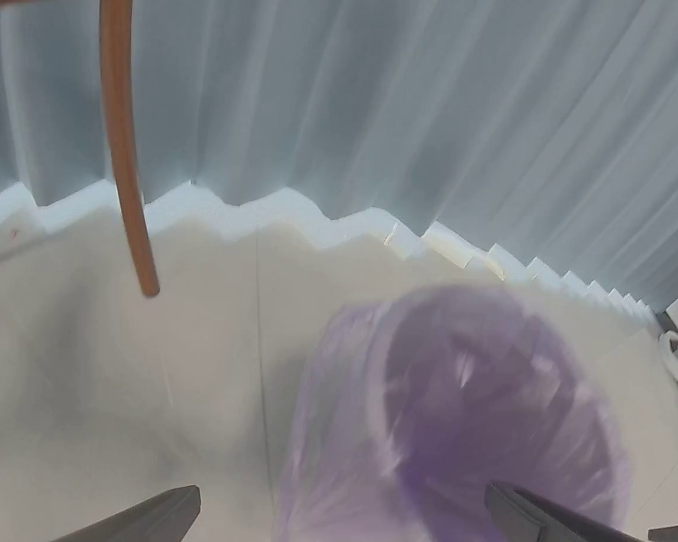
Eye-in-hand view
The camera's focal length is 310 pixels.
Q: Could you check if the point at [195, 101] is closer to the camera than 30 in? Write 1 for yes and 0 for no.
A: 1
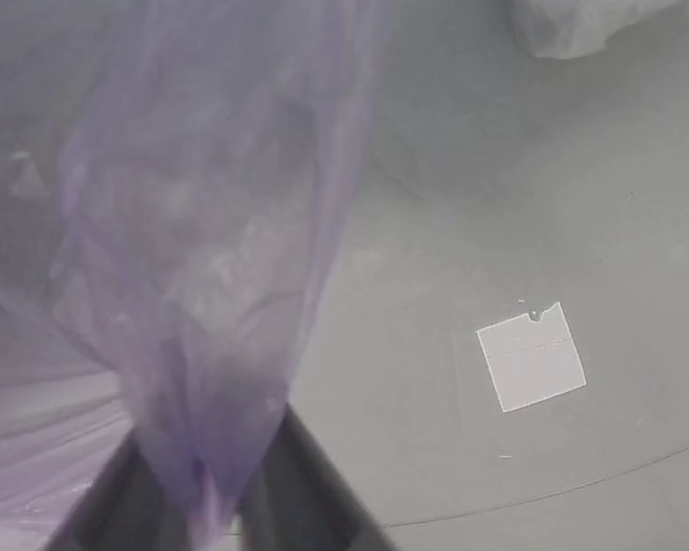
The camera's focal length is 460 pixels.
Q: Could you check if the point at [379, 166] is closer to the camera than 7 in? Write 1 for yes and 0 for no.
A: 0
